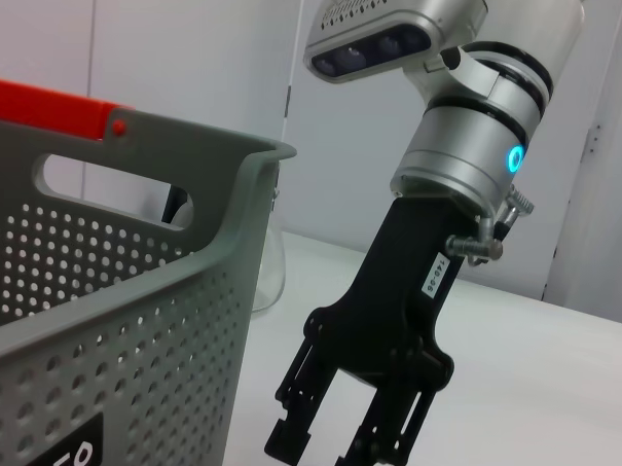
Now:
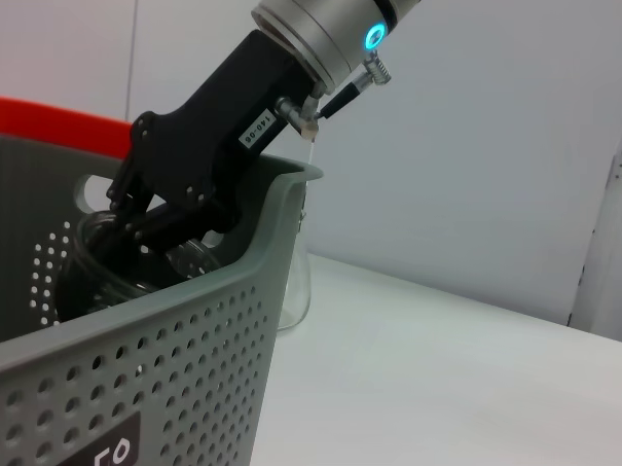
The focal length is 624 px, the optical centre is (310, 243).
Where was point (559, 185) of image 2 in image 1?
[534, 160]
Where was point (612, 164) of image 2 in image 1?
[587, 137]
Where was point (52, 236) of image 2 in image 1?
[11, 219]
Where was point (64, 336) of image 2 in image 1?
[11, 339]
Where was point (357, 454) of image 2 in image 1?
[334, 437]
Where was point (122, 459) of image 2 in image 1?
[85, 463]
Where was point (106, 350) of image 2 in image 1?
[61, 349]
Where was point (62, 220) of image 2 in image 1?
[20, 202]
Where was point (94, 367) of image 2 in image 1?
[48, 368]
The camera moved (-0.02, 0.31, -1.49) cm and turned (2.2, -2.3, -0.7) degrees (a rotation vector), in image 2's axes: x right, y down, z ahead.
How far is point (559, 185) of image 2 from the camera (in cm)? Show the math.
Same point in image 1: (534, 160)
Lens distortion: small
Corrected for the turn = (534, 160) rotated by (-2.2, 2.3, 0.7) degrees = (563, 186)
Disparity in x = 563 - 559 = 4 px, too small to triangulate
Depth ≈ 82.2 cm
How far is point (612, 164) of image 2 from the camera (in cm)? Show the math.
Same point in image 1: (587, 137)
Lens distortion: small
Corrected for the turn = (587, 137) rotated by (-2.2, 2.3, 0.7) degrees = (617, 163)
Disparity in x = 617 - 612 = 5 px, too small to triangulate
Depth ≈ 79.9 cm
